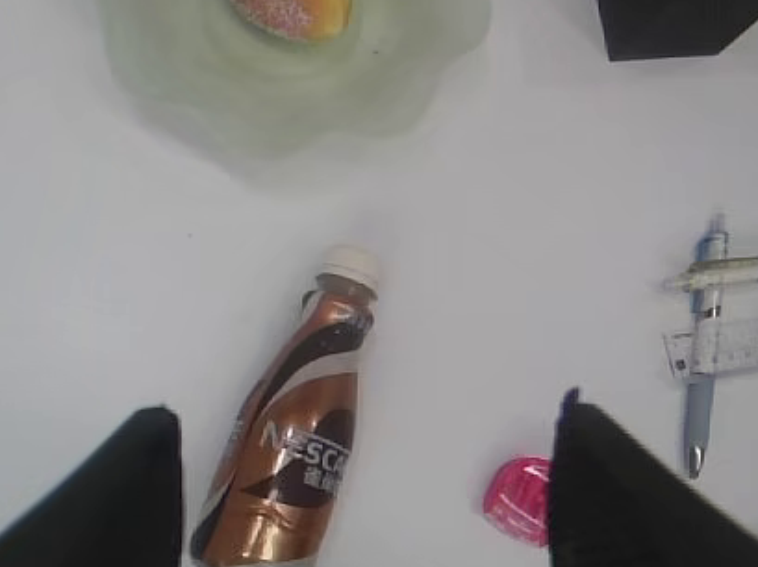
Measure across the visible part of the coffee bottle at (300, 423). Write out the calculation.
Physical span ≈ 5.4 cm
Edges: (245, 403), (352, 442)
Span in the image = √((352 - 245)² + (442 - 403)²) = 114 px
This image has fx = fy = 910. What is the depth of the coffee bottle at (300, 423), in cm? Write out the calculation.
Depth = focal length × physical span / span in the image = 910 × 5.4 / 114 = 43.1 cm
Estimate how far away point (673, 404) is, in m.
0.499
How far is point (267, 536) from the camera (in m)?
0.399
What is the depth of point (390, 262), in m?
0.498
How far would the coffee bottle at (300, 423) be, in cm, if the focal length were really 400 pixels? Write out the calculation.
Depth = focal length × physical span / span in the image = 400 × 5.4 / 114 = 18.9 cm
